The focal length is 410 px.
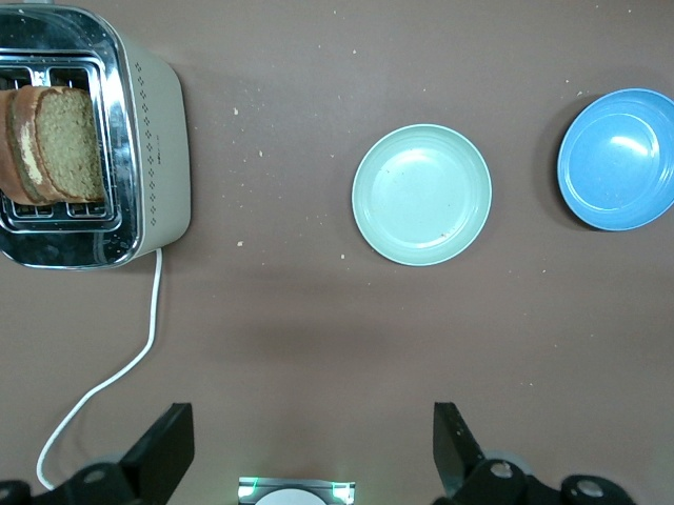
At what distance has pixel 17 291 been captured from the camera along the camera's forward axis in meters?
0.600

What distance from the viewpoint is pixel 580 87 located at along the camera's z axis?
0.576 m

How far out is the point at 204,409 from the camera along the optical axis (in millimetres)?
652

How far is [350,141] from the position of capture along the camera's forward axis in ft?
1.895

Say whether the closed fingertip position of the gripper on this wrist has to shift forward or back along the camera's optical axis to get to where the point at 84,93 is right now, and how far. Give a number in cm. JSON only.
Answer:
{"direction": "forward", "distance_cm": 23.7}

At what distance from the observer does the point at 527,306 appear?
63.9cm

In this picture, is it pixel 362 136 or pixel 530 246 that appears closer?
pixel 362 136

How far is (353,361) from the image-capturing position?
0.646 m

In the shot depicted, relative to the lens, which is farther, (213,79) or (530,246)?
(530,246)

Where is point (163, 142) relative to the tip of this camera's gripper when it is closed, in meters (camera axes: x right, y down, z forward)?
(-0.193, -0.194, 0.304)

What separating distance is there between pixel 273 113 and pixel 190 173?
14.5cm

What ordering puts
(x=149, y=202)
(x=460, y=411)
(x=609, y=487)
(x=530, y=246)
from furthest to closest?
(x=460, y=411) → (x=530, y=246) → (x=149, y=202) → (x=609, y=487)

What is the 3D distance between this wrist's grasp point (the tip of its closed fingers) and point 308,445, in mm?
570

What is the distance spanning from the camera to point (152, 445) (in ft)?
0.390

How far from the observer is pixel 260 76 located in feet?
1.819

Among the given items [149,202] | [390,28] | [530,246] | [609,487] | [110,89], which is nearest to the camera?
[609,487]

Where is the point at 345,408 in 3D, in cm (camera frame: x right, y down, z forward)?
(0.9, 24.7, 66.3)

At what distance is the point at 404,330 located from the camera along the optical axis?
2.096 ft

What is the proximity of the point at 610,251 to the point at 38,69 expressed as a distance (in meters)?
0.761

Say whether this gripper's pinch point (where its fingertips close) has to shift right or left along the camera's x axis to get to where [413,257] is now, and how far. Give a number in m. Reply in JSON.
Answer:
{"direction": "right", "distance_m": 0.118}

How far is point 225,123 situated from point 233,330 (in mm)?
306

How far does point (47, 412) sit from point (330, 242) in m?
0.525

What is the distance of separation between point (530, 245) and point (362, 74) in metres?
0.354

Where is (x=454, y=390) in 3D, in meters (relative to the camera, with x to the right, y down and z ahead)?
(0.186, 0.219, 0.664)

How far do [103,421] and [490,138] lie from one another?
740mm

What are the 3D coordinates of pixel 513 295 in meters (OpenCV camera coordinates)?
(0.270, 0.060, 0.635)

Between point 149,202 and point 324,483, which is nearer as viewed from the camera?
point 149,202
